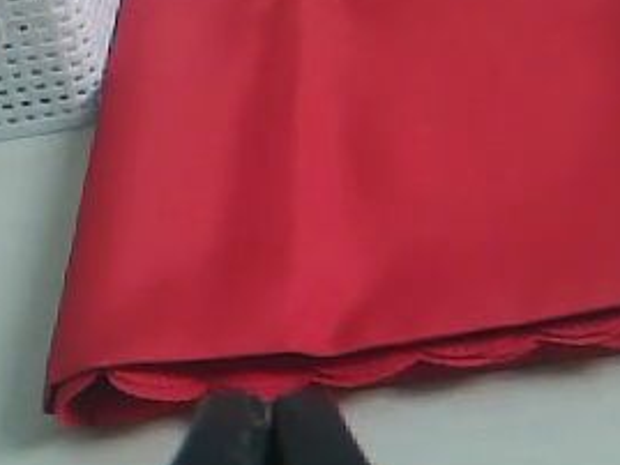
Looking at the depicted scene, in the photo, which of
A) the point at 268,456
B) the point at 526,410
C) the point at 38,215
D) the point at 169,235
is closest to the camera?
the point at 268,456

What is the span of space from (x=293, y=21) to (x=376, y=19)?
4.0 centimetres

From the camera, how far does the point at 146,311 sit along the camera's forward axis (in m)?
0.375

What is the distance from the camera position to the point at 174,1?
1.853ft

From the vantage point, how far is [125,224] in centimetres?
42.0

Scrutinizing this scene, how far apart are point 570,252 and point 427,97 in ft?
0.398

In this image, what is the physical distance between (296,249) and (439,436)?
0.086 m

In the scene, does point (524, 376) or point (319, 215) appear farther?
point (319, 215)

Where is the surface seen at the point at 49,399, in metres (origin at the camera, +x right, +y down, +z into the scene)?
(-0.082, 0.053, 0.361)

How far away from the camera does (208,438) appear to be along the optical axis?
104 millimetres

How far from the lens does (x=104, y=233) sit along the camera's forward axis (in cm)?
41.6

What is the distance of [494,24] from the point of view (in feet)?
1.690

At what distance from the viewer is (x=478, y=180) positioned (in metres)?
0.423

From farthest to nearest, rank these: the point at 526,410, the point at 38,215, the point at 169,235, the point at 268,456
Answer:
1. the point at 38,215
2. the point at 169,235
3. the point at 526,410
4. the point at 268,456

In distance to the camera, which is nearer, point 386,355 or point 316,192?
point 386,355

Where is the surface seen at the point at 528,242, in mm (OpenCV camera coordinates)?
(73, 3, 386)

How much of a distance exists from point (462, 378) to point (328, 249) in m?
0.067

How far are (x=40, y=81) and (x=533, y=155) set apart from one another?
221mm

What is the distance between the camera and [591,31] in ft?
1.622

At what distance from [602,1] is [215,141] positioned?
188mm

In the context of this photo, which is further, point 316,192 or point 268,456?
point 316,192

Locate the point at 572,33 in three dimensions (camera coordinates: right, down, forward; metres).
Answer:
(0.114, -0.087, 0.496)

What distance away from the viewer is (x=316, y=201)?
0.423 m
